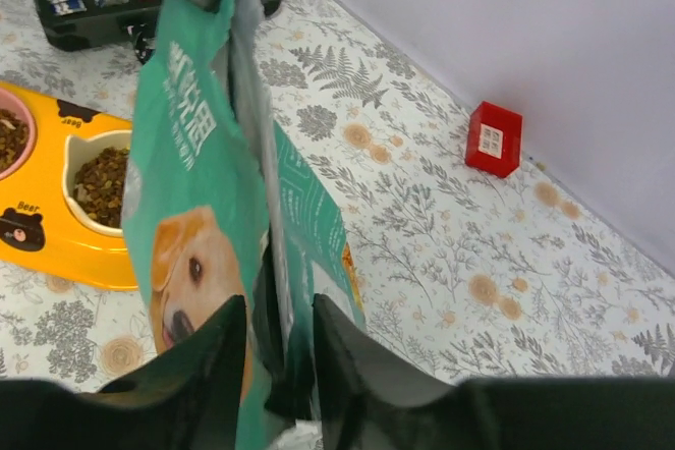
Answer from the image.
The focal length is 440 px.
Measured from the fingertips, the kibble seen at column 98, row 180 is 38 cm away.
